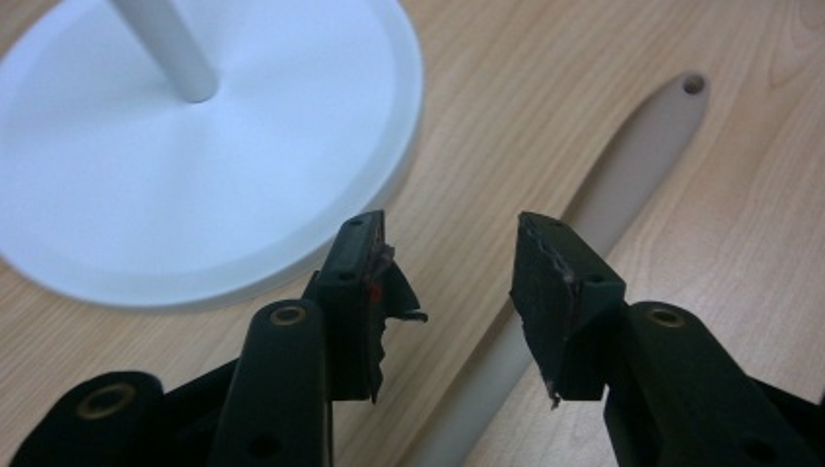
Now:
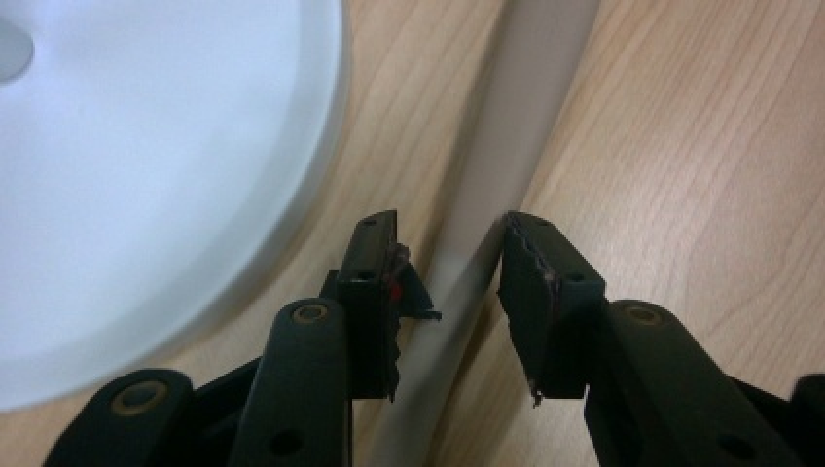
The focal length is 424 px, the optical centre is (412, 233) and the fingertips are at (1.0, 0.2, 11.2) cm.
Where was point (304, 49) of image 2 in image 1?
[396, 95]
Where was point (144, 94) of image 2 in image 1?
[285, 115]
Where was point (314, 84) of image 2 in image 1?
[401, 116]
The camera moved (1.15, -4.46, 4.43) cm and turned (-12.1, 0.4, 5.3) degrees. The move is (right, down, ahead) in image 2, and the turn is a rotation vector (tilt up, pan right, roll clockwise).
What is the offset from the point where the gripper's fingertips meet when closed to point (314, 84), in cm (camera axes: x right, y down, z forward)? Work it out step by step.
Same point in image 1: (401, 116)
Lens distortion: small
With the camera's turn undone = (401, 116) rotated by (12.1, -0.4, -5.3) degrees = (381, 14)
Disparity in y = 14 - 84 = -70 px
Pixels from centre = 14 - 233 = -219 px
Depth = (focal length * move down - pixels from centre * move ahead) / disparity = (424 * (-4.46) - (-219) * 4.43) / (-70) = (-1891.04 - (-970.17)) / (-70) = -920.87 / (-70) = 13.2 cm
Right of the camera = (x - centre x) * depth / focal length = (314 - 412) * 13.2 / 424 = -3.1 cm
Down from the camera = (y - centre y) * depth / focal length = (84 - 233) * 13.2 / 424 = -4.6 cm
From the fingertips = (right, down, depth) - fingertips = (-3.1, -4.6, 13.2) - (1.0, 0.2, 11.2) = (-4.1, -4.8, 2.0) cm
Between the fingers? no
